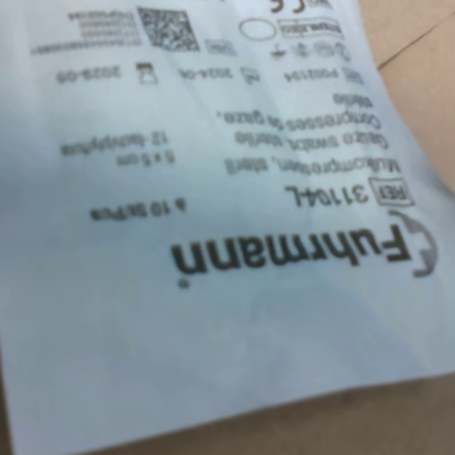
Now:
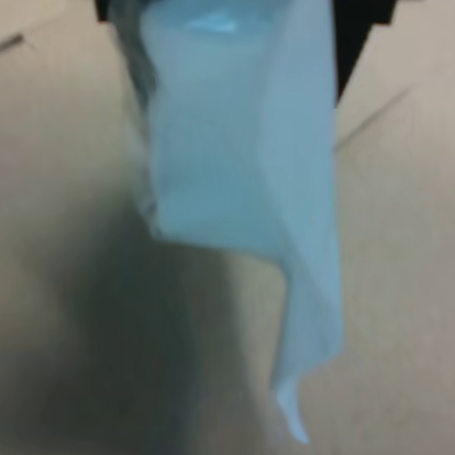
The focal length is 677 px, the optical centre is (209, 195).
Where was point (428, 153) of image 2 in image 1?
[441, 94]
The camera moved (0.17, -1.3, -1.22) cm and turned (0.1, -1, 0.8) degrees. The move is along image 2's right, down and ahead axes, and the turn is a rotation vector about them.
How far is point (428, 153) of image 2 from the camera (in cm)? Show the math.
Same point in image 1: (441, 94)
Lens distortion: small
Corrected for the turn = (441, 94) rotated by (-0.1, 1, -0.8) degrees = (453, 91)
Shift in y = 91 − 153 = -62 px
Pixels from centre = 91 − 195 = -104 px
Depth = (focal length × move down − pixels from centre × move ahead) / shift = (677 × (-1.3) − (-104) × (-1.22)) / (-62) = (-880.1 − 126.88) / (-62) = -1006.98 / (-62) = 16.2 cm
